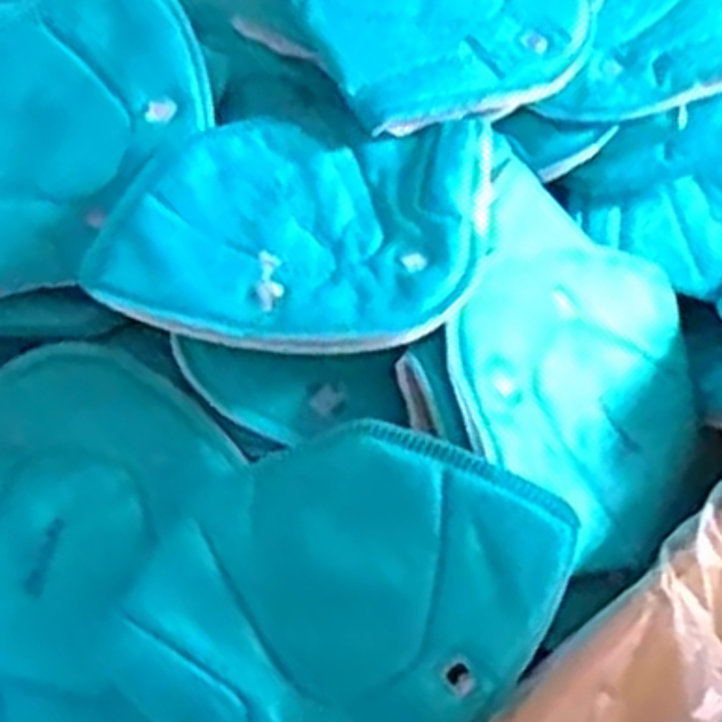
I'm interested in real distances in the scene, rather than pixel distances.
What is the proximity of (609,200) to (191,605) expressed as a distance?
0.217m

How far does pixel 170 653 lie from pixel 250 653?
2.4 cm

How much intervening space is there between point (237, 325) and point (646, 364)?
5.53 inches

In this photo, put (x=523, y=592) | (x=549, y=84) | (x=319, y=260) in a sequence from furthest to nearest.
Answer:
1. (x=549, y=84)
2. (x=319, y=260)
3. (x=523, y=592)

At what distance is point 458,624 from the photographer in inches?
15.52

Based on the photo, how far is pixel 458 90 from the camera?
476 millimetres

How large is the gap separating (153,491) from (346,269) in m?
0.090

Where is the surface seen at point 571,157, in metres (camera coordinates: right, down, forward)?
(0.076, -0.073, 0.502)

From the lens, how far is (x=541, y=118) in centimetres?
49.8

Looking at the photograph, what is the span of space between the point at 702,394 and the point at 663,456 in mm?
39

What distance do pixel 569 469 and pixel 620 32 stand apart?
17.7 cm

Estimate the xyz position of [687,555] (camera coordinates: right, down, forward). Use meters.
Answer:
(0.096, 0.057, 0.406)

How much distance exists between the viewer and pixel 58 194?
1.521ft

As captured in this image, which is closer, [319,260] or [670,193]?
[319,260]

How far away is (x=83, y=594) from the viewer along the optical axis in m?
0.413

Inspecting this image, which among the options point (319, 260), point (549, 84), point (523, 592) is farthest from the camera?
point (549, 84)

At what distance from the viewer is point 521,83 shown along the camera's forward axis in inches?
18.96

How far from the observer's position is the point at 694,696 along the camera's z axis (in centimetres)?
38.7

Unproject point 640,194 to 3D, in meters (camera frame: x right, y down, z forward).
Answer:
(0.103, -0.061, 0.512)

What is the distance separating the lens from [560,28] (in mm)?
500

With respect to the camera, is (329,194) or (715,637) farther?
(329,194)

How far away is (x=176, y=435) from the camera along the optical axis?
1.385 ft
